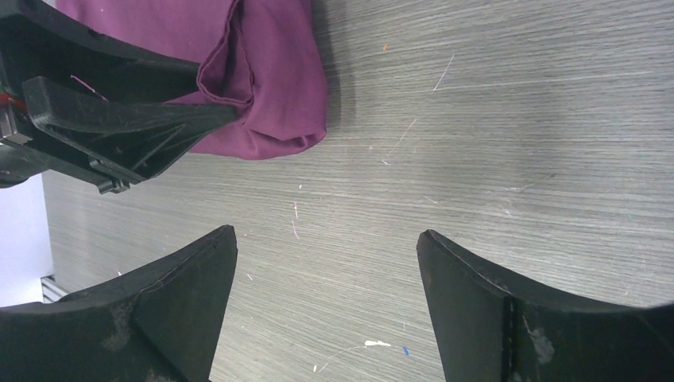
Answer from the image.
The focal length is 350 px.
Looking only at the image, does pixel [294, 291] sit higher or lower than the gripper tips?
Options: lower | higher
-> lower
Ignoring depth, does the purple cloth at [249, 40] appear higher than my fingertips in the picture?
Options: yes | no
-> yes
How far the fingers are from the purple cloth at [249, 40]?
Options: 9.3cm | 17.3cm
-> 17.3cm
